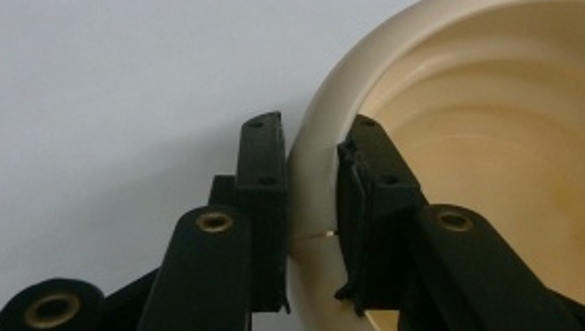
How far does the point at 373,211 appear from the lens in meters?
0.073

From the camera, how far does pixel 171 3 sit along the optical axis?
24.3cm

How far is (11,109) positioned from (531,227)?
0.226 metres

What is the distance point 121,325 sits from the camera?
0.064 m

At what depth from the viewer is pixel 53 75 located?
0.219 meters

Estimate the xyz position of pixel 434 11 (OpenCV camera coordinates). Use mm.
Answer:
(28, -31, 90)

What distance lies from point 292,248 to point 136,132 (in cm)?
14.9

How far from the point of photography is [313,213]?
83mm

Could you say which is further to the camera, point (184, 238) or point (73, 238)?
point (73, 238)

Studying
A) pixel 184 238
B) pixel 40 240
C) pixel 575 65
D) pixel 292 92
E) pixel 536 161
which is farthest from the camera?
pixel 292 92

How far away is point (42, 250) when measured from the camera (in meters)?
0.185

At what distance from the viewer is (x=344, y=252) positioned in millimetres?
81

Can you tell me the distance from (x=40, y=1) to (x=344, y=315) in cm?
24.7

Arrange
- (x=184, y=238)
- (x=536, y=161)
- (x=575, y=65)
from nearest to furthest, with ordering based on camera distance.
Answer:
(x=184, y=238) < (x=575, y=65) < (x=536, y=161)

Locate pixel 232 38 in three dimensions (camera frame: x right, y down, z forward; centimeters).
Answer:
(-3.2, -6.8, 23.6)

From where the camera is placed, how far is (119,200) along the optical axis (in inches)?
7.73

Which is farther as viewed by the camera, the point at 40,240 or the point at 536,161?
the point at 40,240

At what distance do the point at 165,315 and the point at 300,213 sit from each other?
1.43 inches

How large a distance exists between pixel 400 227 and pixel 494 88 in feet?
0.221

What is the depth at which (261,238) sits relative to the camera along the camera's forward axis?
77 millimetres

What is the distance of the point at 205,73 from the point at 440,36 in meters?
0.152

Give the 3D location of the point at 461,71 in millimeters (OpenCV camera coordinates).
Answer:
(42, -24, 116)

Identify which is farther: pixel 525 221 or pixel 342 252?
pixel 525 221
